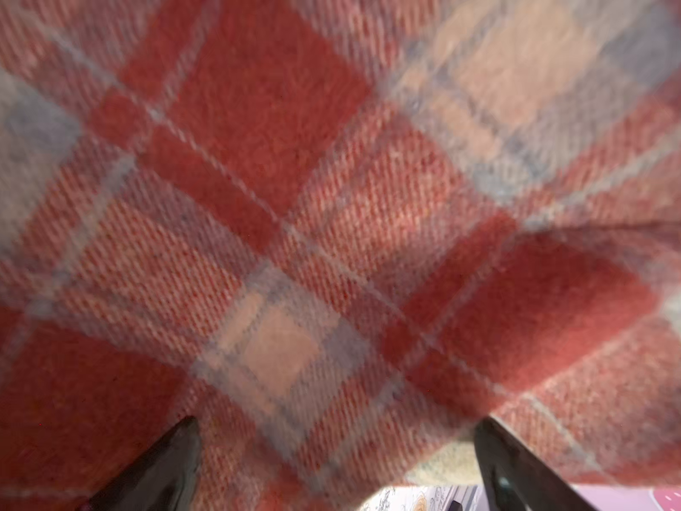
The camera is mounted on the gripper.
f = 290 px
In this photo, does the surface at 506,179 lie less than 0.17m from the point the shot was taken from? Format: JSON Answer: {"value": true}
At what distance from the camera does the surface at 44,144 appear (m)? Format: JSON Answer: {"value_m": 0.065}
Give an estimate of the distance between the surface at 196,314 and the surface at 437,133. (Unit: m) Format: JSON Answer: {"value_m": 0.086}
Give me the range from the camera to the surface at 196,314. (Unit: m) Format: JSON Answer: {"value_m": 0.092}
Work out how far the surface at 118,199 is from the camera's viewpoint. (Unit: m) Format: JSON Answer: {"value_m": 0.076}
What is the distance between the camera and the surface at 437,133 (m)? Format: JSON Answer: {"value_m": 0.071}
Depth to the surface at 20,102, please. (Unit: m) Format: JSON Answer: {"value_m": 0.061}
